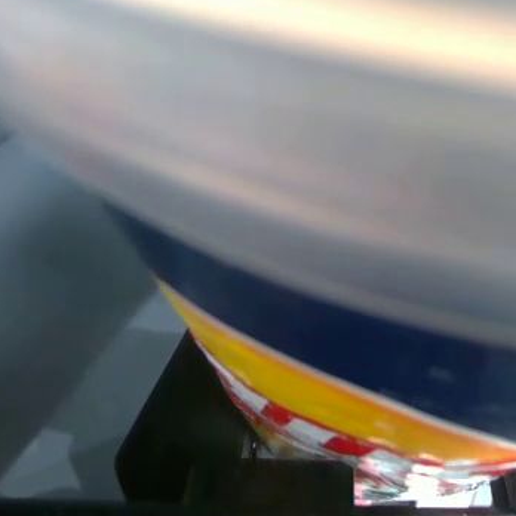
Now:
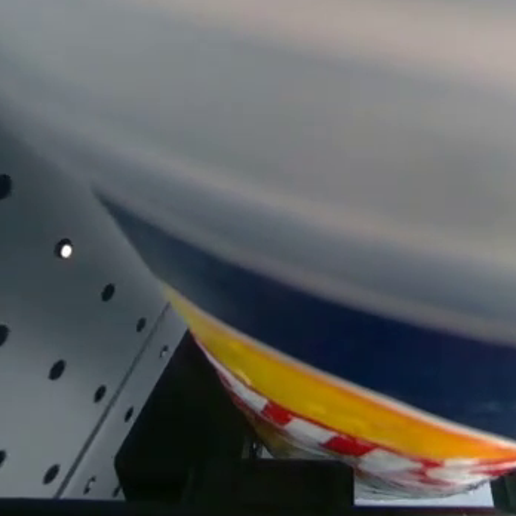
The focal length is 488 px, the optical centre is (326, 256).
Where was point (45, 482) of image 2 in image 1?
out of view
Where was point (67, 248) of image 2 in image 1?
out of view
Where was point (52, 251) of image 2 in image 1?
out of view
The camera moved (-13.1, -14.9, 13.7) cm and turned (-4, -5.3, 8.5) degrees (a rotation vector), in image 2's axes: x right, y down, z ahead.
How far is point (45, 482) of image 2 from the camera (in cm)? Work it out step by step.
Same point in image 1: out of view, so can't triangulate
Depth ≈ 13.8 cm
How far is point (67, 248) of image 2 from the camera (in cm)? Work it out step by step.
Same point in image 1: out of view, so can't triangulate
Depth ≈ 11.8 cm
